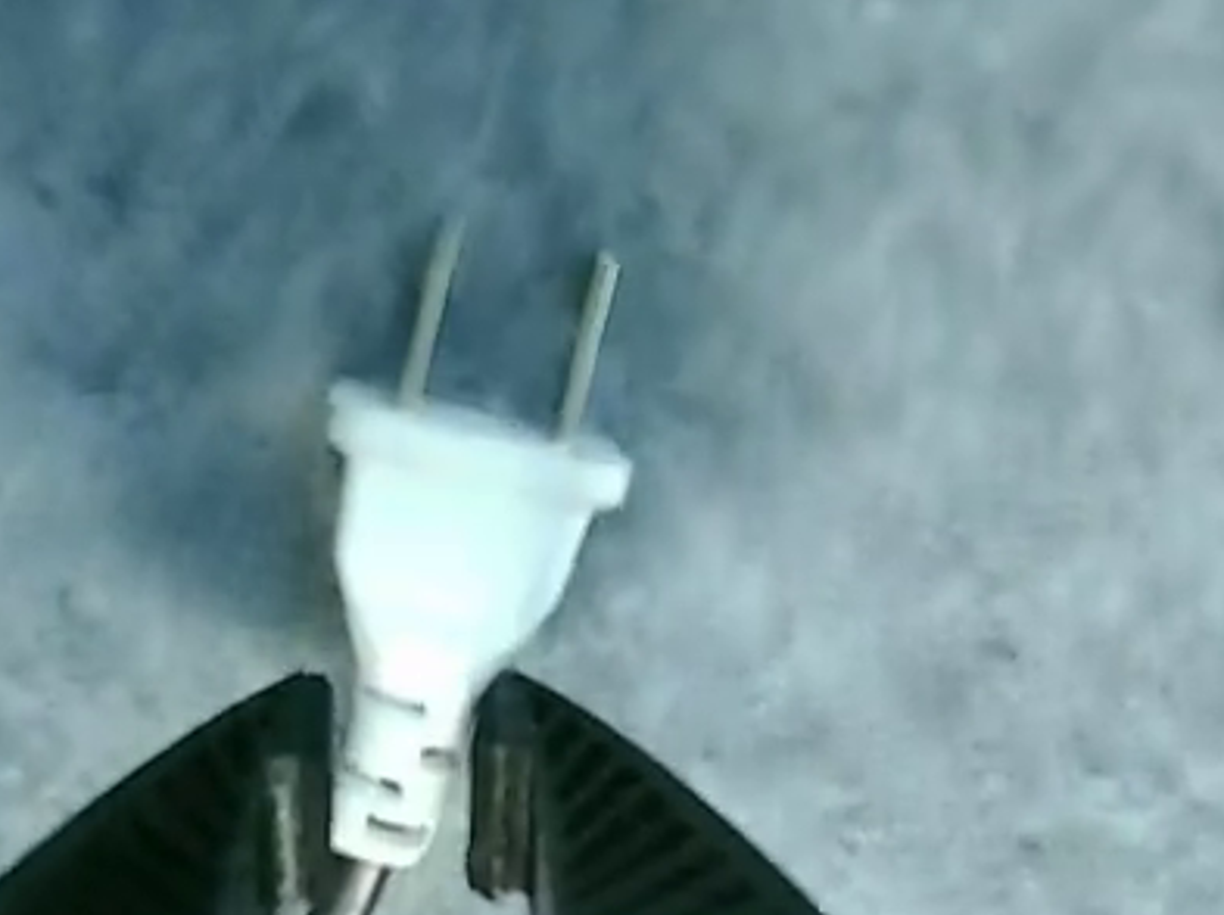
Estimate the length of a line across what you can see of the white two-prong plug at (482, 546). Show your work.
True span: about 2.3 cm
Opposite edges: (334, 546), (580, 546)
Apparent span = 580 - 334 = 246 px
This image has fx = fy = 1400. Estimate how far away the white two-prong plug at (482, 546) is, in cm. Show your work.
Distance = focal length * true span / apparent span = 1400 * 2.3 / 246 = 13.1 cm
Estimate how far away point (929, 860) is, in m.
0.153
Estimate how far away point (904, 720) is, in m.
0.147
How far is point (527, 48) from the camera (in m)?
0.123
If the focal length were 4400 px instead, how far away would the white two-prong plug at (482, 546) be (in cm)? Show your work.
Distance = focal length * true span / apparent span = 4400 * 2.3 / 246 = 41.1 cm
